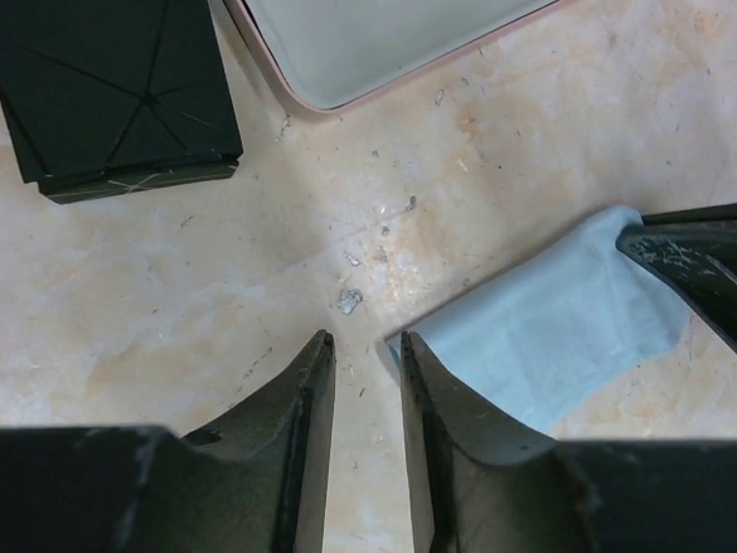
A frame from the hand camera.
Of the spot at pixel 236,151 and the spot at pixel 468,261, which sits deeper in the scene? spot at pixel 468,261
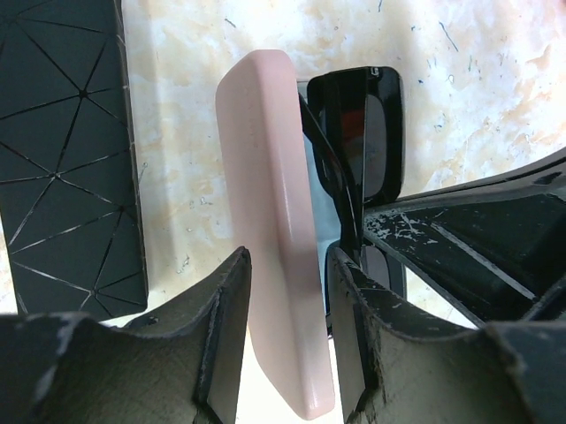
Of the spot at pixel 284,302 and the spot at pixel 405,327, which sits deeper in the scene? spot at pixel 284,302
